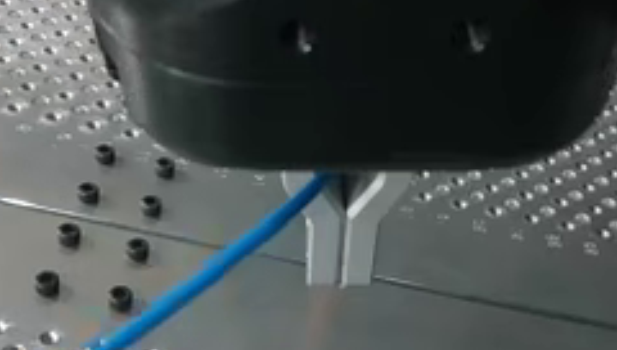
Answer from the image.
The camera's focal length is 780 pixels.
Give an estimate of the distance between the spot at column 613, row 199 and the spot at column 289, row 253.
1. 94.8 centimetres
2. 44.6 centimetres
3. 201.7 centimetres
4. 21.0 centimetres
=> 4
Does the gap between the lens and the spot at column 386, row 274 exceed 20 centimetres?
1. No
2. Yes
=> 2
Measure how much further back the spot at column 613, row 199 is relative to the spot at column 214, row 173.
1. 3.6 centimetres
2. 1.3 centimetres
3. 6.1 centimetres
4. 2.1 centimetres
=> 3
